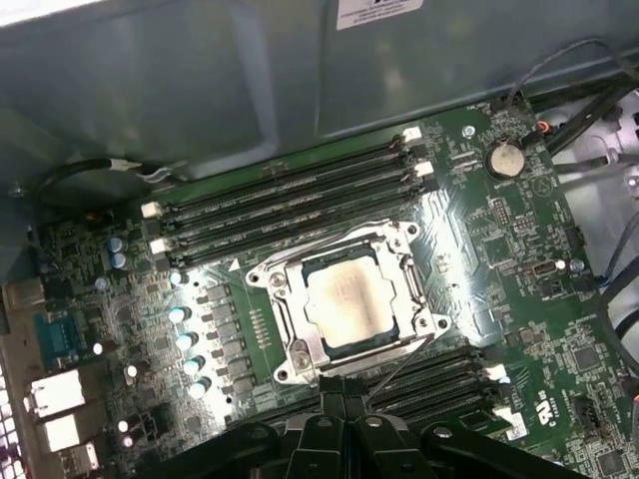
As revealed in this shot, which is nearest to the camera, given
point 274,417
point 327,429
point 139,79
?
point 327,429

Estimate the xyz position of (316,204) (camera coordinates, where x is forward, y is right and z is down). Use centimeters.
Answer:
(23.0, -0.2, -2.3)

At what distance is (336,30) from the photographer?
0.439ft

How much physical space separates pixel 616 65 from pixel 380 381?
251mm

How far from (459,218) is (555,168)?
0.08 m

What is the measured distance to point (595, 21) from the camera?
18.6cm

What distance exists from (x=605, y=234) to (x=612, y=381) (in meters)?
0.09

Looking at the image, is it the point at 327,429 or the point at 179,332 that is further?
the point at 179,332

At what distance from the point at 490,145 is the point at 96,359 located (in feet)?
0.84

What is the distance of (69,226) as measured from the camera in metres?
0.23

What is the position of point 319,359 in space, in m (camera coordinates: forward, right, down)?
(0.217, 0.000, 0.063)

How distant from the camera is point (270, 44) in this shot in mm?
130

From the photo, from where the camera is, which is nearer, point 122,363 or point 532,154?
point 122,363

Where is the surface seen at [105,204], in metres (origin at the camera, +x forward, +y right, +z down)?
(0.223, -0.122, -0.023)

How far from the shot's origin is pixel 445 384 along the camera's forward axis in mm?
220

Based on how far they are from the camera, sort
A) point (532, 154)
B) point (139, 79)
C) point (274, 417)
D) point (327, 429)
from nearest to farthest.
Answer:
point (327, 429), point (139, 79), point (274, 417), point (532, 154)

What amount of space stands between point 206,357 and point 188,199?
0.09 metres

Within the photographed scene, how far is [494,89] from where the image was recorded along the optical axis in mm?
234

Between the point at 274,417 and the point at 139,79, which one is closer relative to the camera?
the point at 139,79

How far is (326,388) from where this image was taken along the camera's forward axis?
14.7cm

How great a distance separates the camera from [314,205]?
23.0 centimetres

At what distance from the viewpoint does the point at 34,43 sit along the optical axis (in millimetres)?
98

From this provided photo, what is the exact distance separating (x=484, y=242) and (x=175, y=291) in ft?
0.60
